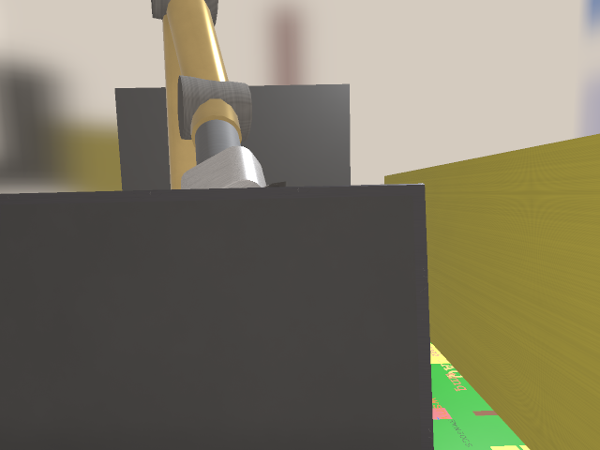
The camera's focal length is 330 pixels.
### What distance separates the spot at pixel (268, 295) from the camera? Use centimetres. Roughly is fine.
About 24cm

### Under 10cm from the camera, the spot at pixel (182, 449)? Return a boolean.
False

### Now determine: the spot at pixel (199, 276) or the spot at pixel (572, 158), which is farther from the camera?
The spot at pixel (572, 158)

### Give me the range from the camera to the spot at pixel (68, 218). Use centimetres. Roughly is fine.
About 26cm

